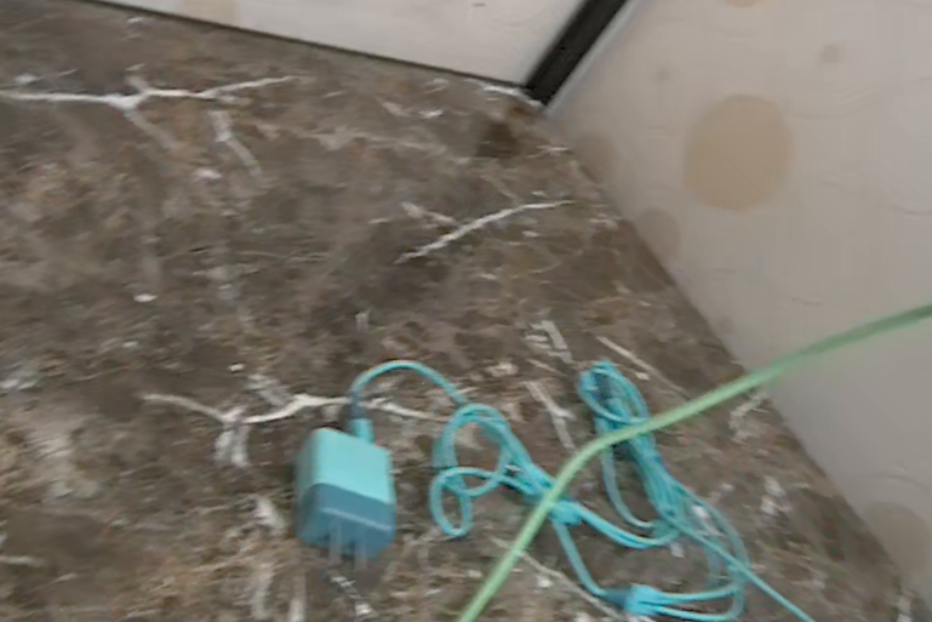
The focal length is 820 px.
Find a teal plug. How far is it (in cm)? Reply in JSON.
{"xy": [347, 520], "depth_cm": 35.8}
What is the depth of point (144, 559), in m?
0.325
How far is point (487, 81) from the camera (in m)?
0.868
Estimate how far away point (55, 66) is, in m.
0.490
